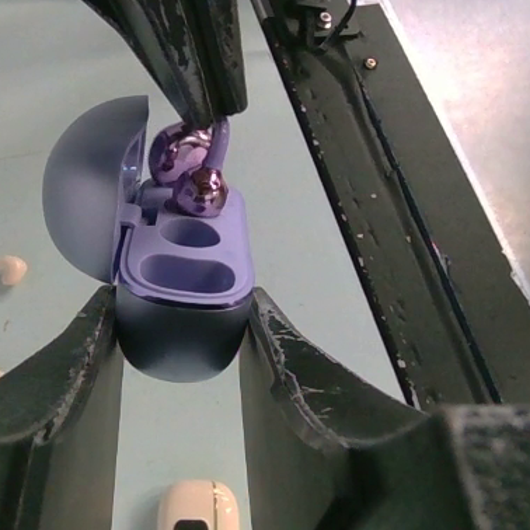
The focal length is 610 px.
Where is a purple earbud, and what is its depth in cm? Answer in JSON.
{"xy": [178, 143], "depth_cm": 13.7}
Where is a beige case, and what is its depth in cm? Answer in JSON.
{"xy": [199, 508], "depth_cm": 5.3}
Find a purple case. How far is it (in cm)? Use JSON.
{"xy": [174, 258], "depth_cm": 11.7}
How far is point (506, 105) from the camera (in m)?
0.54
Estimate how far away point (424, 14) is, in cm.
57.0
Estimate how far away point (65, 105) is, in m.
0.45
